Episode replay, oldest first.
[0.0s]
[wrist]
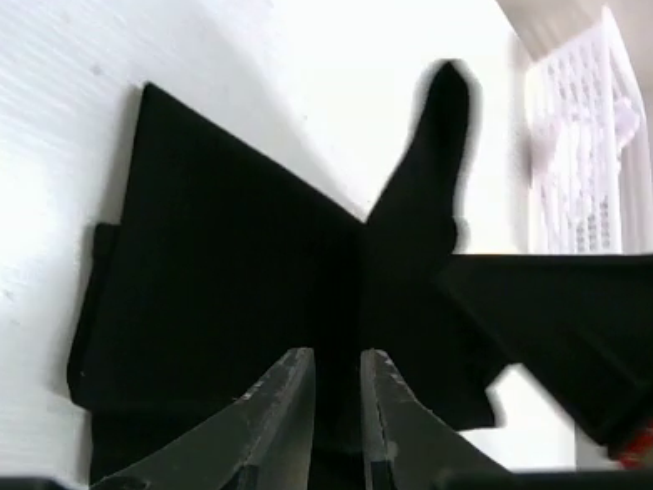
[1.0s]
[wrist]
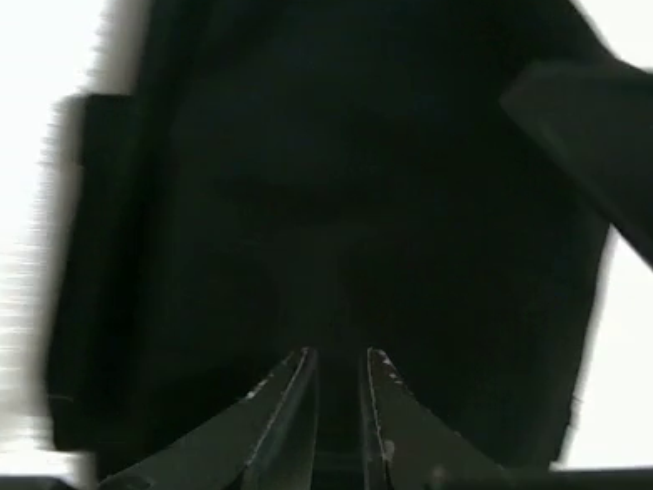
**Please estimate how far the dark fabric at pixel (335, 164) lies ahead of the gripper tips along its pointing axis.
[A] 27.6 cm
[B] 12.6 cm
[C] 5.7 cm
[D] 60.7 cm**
[C] 5.7 cm

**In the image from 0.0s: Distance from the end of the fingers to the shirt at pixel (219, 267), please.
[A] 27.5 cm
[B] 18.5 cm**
[B] 18.5 cm

